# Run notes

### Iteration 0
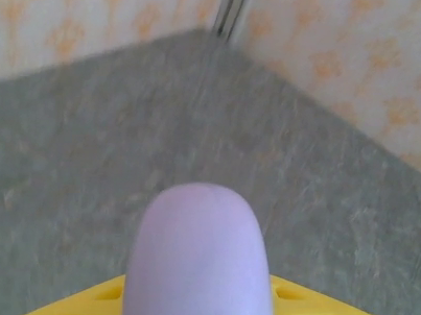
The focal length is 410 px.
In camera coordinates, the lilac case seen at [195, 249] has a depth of 7.0 cm.
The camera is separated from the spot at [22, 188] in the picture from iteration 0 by 36.7 cm.

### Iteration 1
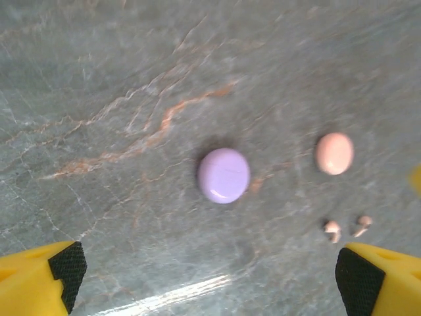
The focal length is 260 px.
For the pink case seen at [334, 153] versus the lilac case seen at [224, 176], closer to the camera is the lilac case.
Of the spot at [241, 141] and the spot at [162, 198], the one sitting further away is the spot at [241, 141].
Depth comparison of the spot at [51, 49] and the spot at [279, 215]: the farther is the spot at [279, 215].
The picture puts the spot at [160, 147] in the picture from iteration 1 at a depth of 21.7 cm.
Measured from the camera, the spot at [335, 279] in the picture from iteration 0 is 41.2 cm away.
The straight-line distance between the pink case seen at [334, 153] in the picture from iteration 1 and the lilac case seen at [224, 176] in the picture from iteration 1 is 15.0 cm.
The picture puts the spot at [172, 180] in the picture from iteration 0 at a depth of 43.5 cm.
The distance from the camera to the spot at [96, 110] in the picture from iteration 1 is 19.2 cm.
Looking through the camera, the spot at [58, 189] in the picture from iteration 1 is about 18.2 cm away.
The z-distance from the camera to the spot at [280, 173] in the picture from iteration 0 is 50.2 cm.
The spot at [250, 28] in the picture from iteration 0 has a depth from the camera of 75.1 cm.
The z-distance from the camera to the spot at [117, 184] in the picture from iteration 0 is 40.8 cm.
